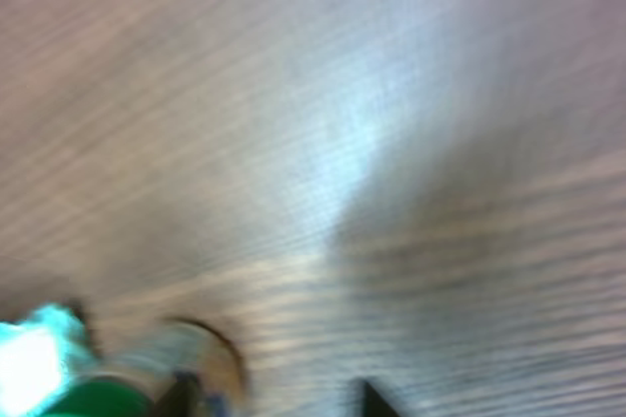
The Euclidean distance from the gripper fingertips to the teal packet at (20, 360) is one hundred eighty-four millimetres.
